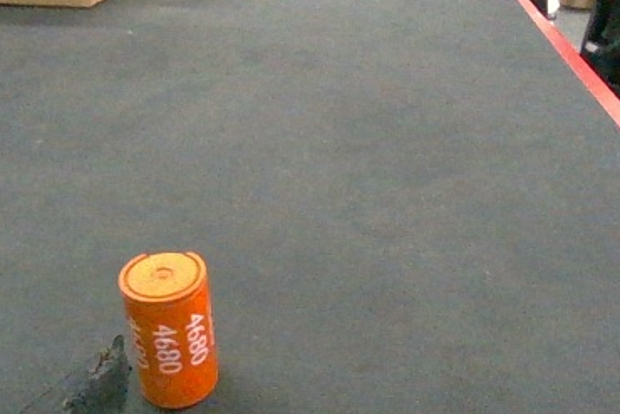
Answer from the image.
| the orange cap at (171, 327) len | 9.1 cm |
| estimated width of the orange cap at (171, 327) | 4.4 cm |
